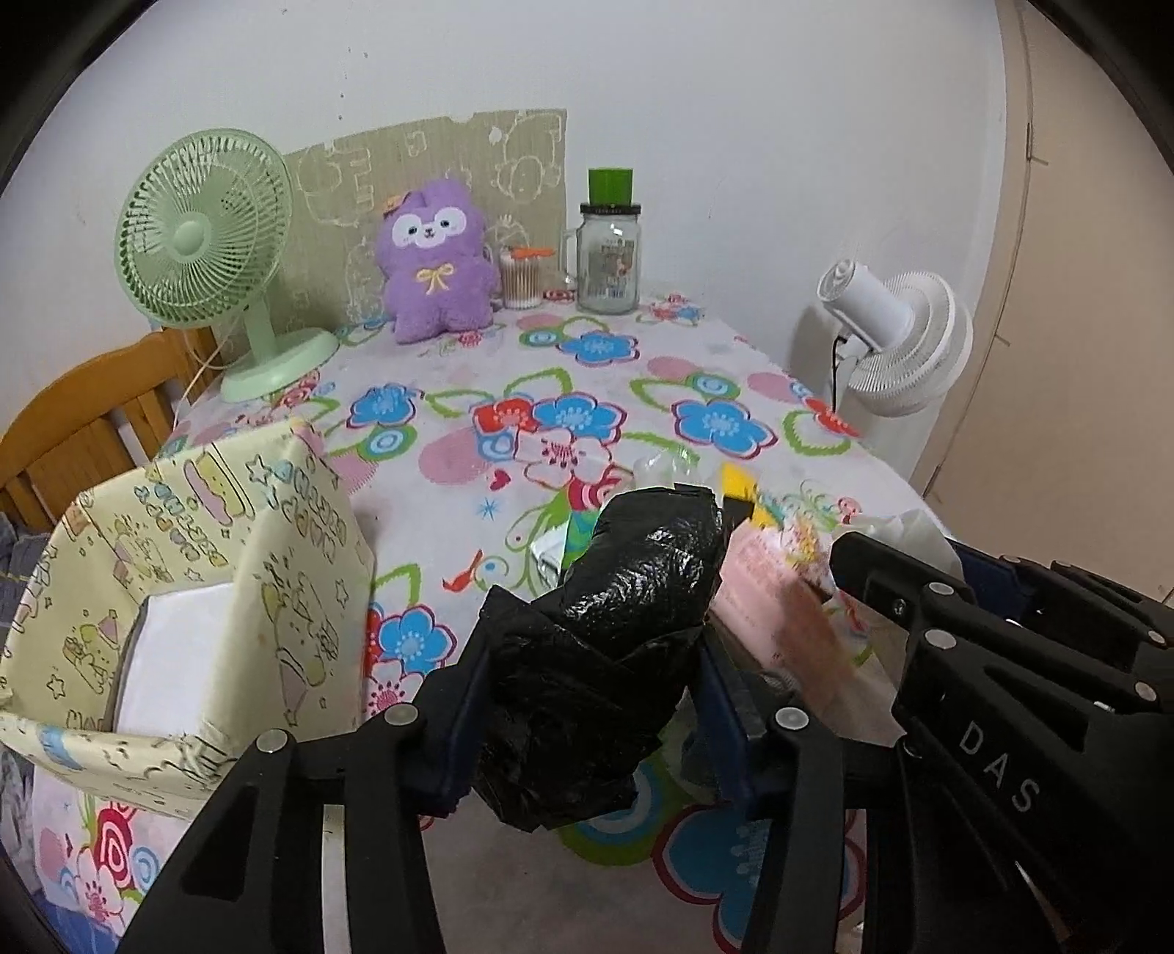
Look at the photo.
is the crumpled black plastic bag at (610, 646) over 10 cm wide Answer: No.
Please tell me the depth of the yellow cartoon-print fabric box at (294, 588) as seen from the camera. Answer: 13.0 cm.
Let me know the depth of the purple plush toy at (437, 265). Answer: 43.3 cm.
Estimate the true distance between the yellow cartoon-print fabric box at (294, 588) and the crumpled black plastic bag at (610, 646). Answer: 11.0 cm.
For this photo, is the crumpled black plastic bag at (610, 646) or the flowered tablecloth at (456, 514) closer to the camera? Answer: The crumpled black plastic bag.
